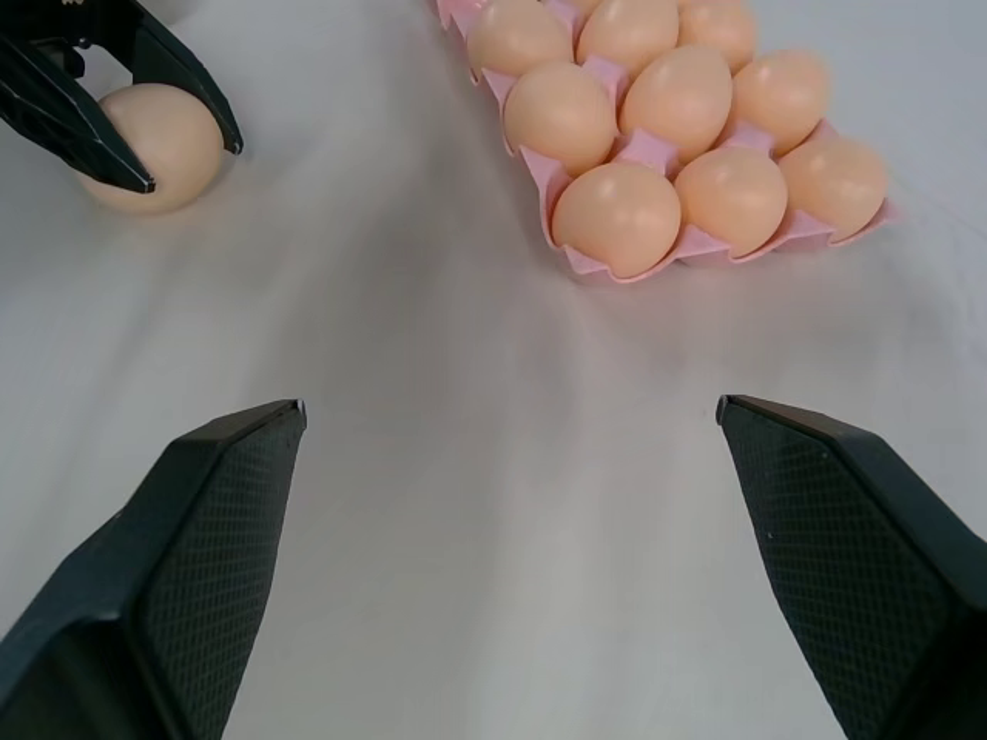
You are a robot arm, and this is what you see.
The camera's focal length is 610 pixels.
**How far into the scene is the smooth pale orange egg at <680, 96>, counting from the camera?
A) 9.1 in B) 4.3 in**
A

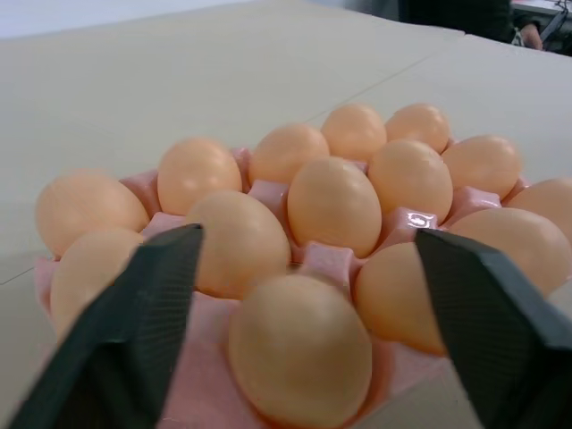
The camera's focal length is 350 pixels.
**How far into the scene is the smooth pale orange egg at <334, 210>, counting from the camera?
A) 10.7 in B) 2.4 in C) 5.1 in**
C

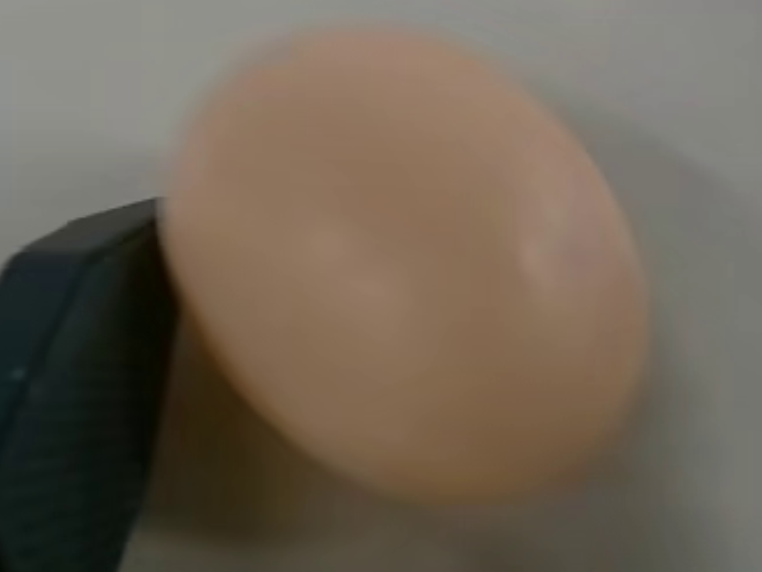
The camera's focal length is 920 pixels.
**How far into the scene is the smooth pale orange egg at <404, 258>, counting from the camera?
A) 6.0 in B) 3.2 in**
B

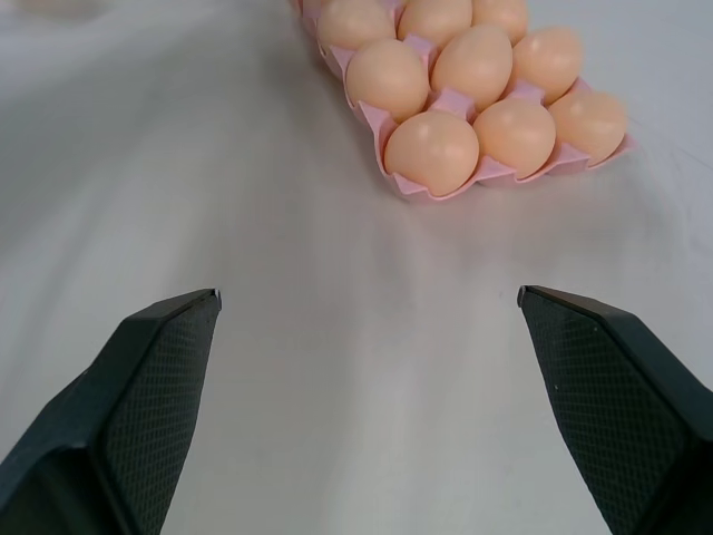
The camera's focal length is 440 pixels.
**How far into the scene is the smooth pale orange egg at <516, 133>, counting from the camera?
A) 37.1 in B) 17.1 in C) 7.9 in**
C

